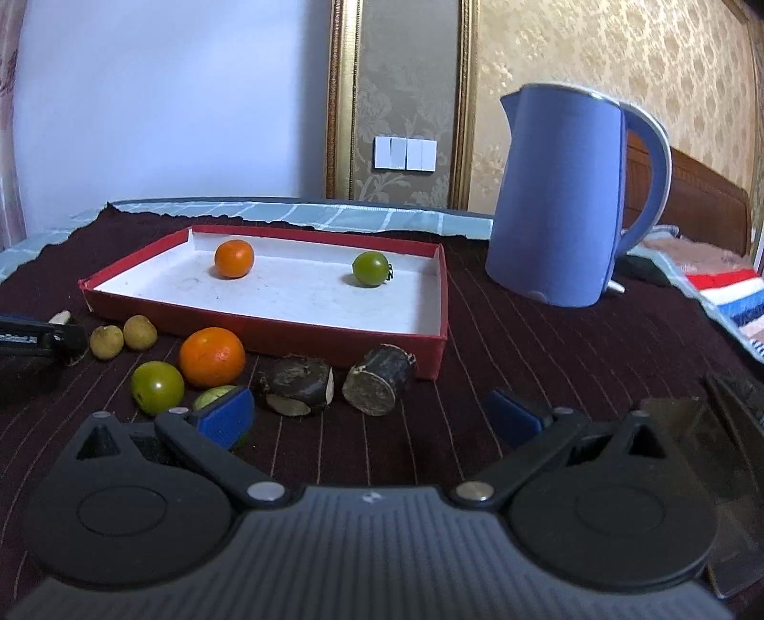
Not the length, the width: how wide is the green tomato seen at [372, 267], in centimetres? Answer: 3 centimetres.
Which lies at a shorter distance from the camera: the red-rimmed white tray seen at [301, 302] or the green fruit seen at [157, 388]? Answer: The green fruit.
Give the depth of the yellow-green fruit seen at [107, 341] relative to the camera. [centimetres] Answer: 22 centimetres.
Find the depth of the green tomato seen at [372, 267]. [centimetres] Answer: 34 centimetres.
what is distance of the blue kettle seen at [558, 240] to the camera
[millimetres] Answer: 322 millimetres.
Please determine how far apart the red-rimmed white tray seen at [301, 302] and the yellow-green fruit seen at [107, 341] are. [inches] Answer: 7 inches.
